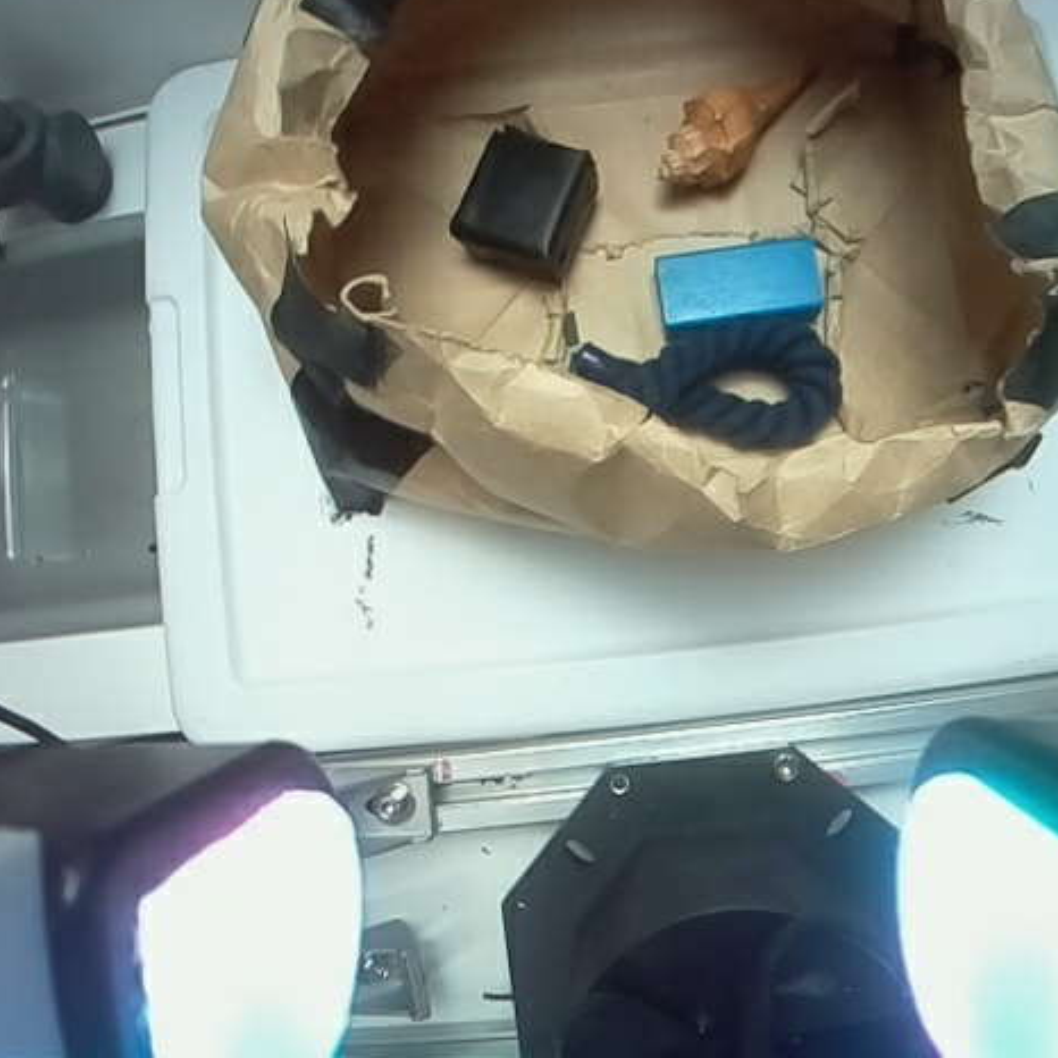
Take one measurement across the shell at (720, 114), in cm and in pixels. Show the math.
Real size ≈ 2.8 cm
Opposite edges: (697, 98), (756, 141)
Apparent size = √((756 - 697)² + (141 - 98)²) = 73 px
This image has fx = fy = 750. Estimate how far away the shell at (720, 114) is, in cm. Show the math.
Depth = focal length · real size / apparent size = 750 · 2.8 / 73 = 28.8 cm
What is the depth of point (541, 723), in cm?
28.7
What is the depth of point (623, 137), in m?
0.30
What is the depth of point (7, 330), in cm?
31.4
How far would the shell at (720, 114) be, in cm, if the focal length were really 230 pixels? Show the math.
Depth = focal length · real size / apparent size = 230 · 2.8 / 73 = 8.8 cm
